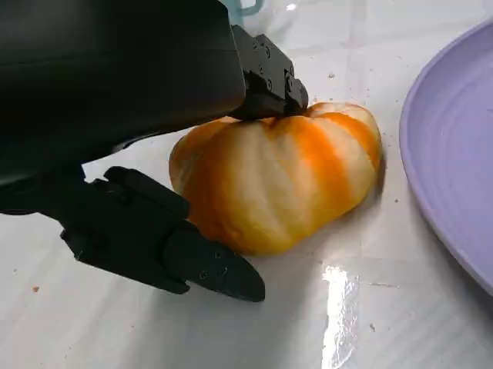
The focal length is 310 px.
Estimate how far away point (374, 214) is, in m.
0.14
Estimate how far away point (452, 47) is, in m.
0.15
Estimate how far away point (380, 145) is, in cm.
15.0
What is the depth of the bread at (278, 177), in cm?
13.4
